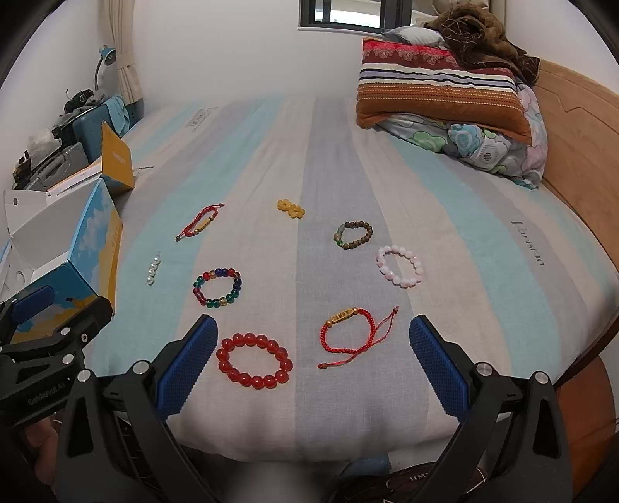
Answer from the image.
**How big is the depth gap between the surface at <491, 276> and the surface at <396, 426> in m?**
0.131 meters

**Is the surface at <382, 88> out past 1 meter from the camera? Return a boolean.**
false

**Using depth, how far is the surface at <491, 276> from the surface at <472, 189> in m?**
0.331 meters

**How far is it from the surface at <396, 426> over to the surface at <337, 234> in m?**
0.278 meters

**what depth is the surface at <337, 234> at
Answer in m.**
0.365 meters

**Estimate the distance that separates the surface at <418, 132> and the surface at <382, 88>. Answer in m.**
0.208 meters

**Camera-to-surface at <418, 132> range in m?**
0.730 meters

